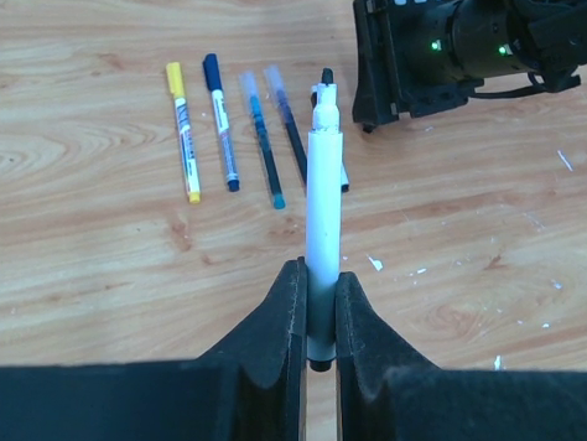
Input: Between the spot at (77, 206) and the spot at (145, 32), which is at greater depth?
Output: The spot at (145, 32)
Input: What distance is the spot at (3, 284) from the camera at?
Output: 14.5 in
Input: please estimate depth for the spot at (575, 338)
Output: 16.7 in
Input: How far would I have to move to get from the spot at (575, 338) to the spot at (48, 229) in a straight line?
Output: 18.1 in
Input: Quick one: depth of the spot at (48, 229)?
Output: 15.3 in
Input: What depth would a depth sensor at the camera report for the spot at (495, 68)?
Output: 11.6 in
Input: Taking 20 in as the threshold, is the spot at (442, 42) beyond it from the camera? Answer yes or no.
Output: No
